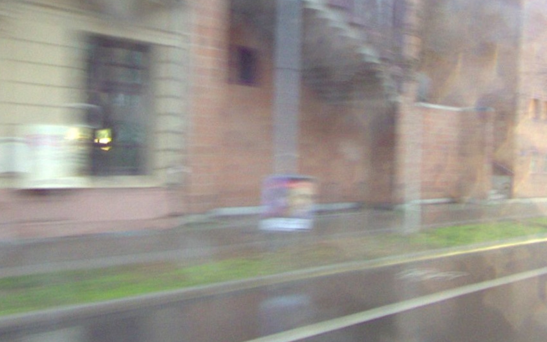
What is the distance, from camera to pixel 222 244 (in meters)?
10.8

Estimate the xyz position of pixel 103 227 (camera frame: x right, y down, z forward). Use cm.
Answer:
(-303, 99, 1119)

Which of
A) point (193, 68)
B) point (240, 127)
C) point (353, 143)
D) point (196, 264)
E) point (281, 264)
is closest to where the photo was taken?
point (196, 264)

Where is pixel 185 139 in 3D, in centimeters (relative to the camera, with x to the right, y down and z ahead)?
(-179, -60, 1284)

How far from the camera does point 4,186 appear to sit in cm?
979

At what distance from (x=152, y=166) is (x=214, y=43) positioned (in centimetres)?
296

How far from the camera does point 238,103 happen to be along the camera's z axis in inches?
616

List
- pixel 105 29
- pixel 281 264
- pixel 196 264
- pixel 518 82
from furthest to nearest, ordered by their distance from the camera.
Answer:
pixel 518 82 > pixel 105 29 > pixel 281 264 > pixel 196 264

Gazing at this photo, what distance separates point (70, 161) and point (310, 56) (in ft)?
26.2

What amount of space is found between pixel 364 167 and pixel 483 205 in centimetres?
542

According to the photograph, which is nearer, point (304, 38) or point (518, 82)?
point (304, 38)

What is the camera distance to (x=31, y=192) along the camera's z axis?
10078 millimetres

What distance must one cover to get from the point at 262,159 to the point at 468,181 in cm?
1078

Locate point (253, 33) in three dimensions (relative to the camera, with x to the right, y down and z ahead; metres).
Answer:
(-0.52, -3.27, 15.96)

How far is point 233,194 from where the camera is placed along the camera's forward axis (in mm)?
15624

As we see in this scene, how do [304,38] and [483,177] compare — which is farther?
[483,177]

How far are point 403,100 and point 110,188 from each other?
10.6m

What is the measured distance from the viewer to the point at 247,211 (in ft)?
52.6

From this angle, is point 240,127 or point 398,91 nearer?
point 240,127

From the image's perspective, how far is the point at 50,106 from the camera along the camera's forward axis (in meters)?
10.4

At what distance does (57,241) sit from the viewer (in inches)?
386

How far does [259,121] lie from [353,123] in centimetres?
404

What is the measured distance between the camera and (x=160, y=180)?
12325 millimetres
